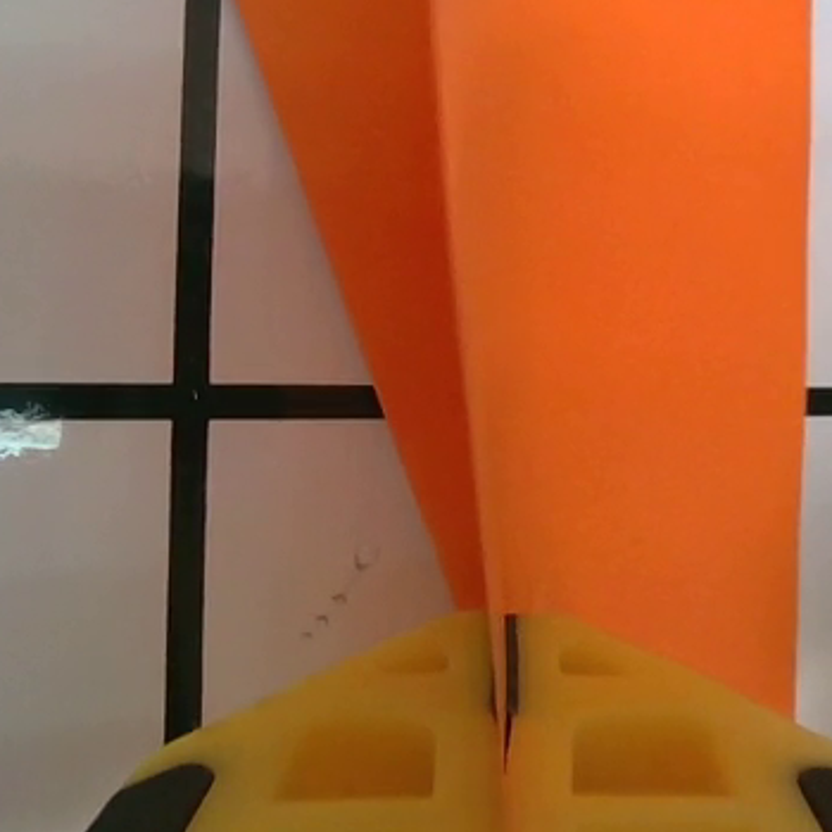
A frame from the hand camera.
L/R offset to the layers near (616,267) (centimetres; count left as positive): -1.4
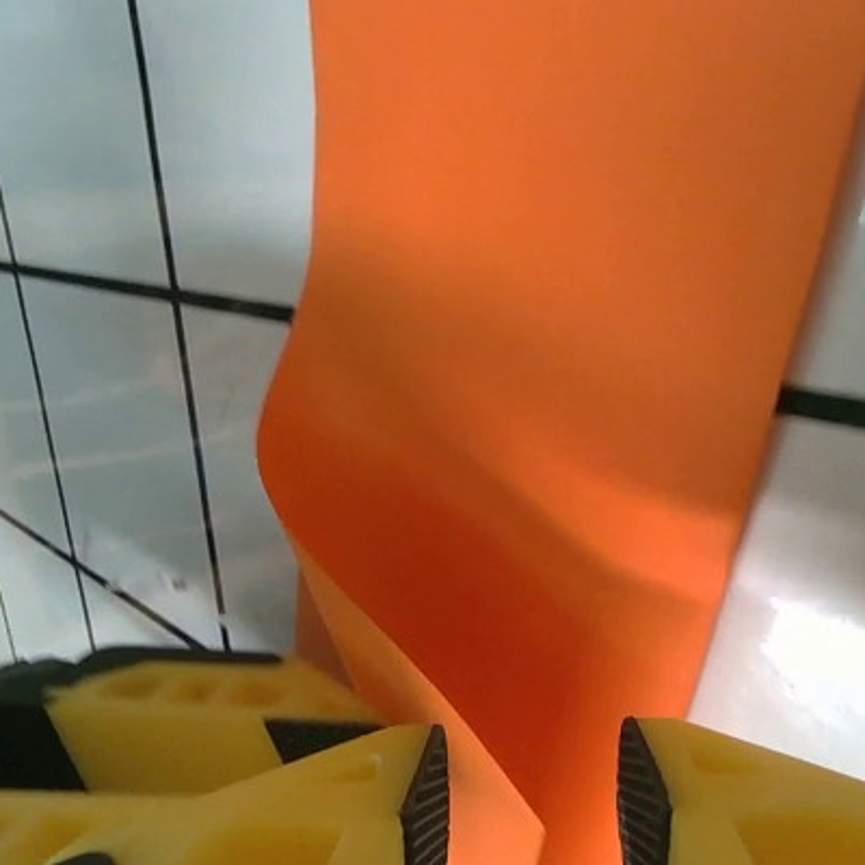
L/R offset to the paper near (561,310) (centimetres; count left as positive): -0.4
